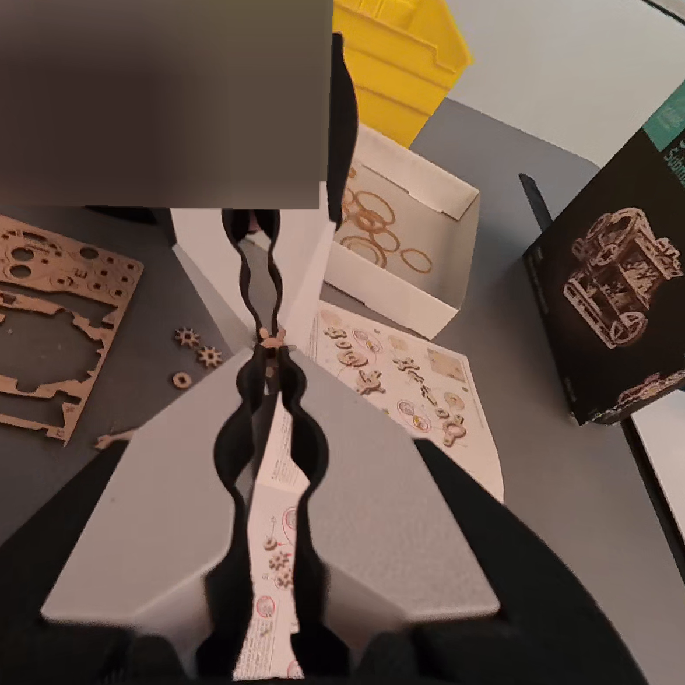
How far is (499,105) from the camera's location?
2947 mm

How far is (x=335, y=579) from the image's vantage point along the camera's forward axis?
0.066 meters

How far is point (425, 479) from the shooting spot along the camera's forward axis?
87 mm

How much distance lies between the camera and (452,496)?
8.3 centimetres

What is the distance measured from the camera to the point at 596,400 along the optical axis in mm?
365

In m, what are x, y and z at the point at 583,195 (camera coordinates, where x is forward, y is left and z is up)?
(0.452, -0.200, 0.121)

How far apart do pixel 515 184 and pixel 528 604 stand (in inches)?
24.07

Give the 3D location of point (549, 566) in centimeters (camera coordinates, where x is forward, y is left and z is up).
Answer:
(7.2, -3.0, -3.4)

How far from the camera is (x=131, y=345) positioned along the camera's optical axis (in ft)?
0.809

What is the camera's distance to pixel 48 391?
0.204m

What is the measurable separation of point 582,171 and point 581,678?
79.2 centimetres

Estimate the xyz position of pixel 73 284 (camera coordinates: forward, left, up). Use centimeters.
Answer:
(25.0, 15.3, 3.1)

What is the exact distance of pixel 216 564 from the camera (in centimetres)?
6.5

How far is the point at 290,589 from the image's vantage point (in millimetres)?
204

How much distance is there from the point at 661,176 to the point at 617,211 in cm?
3.4
